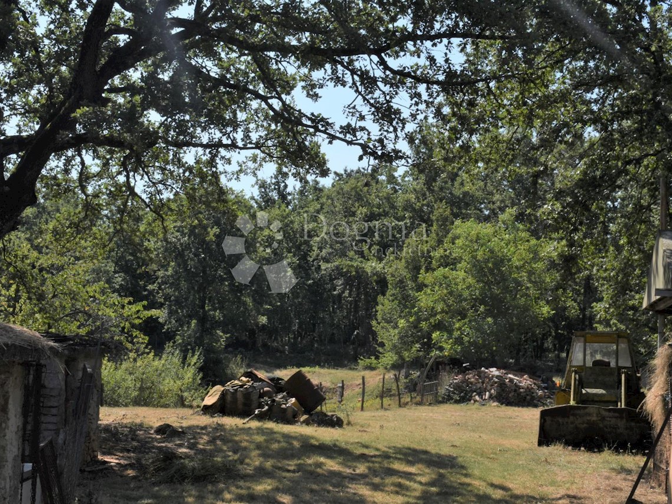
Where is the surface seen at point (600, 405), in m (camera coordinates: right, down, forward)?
(5.61, 3.25, 14.52)

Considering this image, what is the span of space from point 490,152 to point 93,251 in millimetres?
10067

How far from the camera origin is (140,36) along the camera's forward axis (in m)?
11.4

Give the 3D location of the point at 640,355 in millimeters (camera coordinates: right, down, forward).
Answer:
(13450, 4587, 30128)

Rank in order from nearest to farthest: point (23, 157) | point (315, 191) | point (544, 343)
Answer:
point (23, 157) < point (544, 343) < point (315, 191)

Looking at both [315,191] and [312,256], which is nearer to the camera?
[312,256]

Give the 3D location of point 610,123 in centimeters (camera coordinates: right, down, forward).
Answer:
(530, -249, 1320)

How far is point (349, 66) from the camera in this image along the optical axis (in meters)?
11.3

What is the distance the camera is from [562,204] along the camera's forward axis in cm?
1357

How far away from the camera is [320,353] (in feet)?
200

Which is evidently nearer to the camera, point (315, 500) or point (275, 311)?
point (315, 500)

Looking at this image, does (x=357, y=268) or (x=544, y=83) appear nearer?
(x=544, y=83)

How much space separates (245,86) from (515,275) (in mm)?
21560

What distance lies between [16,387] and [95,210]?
400 inches

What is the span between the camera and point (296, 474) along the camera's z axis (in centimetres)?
1089

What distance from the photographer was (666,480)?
852 centimetres

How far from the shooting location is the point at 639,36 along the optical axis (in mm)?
11791

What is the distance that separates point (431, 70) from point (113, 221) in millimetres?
9012

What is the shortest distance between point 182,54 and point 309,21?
2173 mm

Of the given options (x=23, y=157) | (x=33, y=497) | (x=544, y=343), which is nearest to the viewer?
(x=33, y=497)

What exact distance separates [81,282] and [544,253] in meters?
11.9

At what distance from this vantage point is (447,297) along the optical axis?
105ft

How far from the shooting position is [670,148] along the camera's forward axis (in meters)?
12.0
